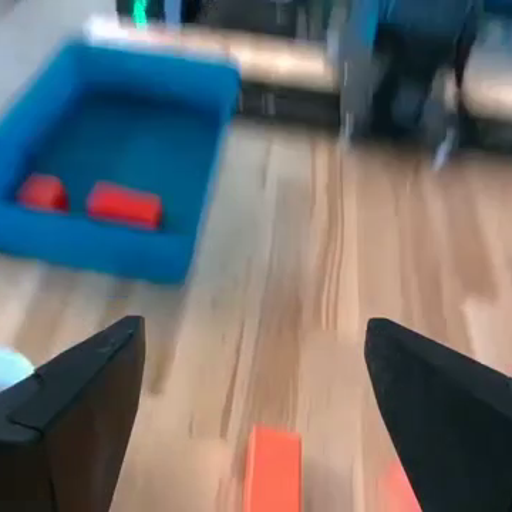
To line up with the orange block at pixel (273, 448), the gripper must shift right.
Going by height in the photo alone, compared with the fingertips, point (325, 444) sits lower.
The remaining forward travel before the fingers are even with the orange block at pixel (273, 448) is 0.116 m.
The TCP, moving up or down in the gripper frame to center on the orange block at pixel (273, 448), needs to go 0.137 m down.
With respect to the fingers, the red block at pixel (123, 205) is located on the left.
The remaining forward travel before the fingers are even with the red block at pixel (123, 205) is 0.287 m.
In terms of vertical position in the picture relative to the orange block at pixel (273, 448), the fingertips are further up.
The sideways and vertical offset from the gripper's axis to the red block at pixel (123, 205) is 0.095 m left and 0.034 m down.
